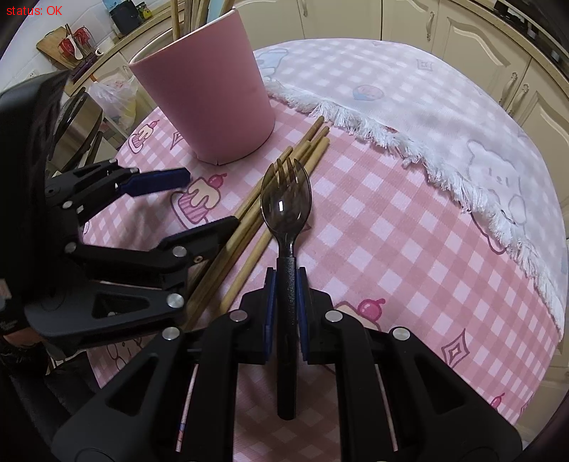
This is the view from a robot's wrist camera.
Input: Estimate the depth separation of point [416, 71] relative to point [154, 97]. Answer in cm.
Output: 6.6 centimeters.
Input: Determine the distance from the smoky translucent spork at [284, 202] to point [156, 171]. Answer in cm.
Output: 10.4 centimeters.
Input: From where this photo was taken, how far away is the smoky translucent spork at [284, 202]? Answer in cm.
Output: 13.4 centimeters.
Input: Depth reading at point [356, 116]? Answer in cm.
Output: 15.8 centimeters.
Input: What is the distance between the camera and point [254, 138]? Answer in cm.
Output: 16.3 centimeters.
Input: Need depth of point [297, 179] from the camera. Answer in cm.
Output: 14.1 centimeters.
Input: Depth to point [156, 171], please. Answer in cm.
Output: 14.6 centimeters.
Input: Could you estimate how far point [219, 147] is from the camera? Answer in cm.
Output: 15.6 centimeters.
